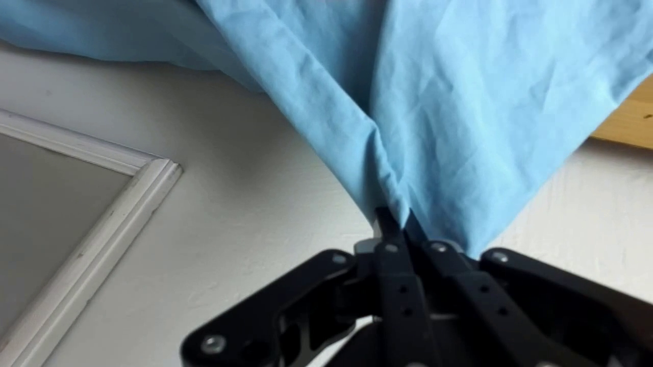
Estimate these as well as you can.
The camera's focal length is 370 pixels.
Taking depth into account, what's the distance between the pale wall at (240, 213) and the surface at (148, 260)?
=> 8.3 centimeters
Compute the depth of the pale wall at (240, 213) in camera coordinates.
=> 33.4 centimeters
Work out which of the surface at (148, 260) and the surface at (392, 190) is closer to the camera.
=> the surface at (392, 190)
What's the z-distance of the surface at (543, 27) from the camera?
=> 17.9 centimeters
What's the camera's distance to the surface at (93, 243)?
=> 29.9 centimeters
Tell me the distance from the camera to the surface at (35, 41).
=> 40.8 centimeters
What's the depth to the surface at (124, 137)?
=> 38.9 centimeters
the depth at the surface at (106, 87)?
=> 43.0 centimeters
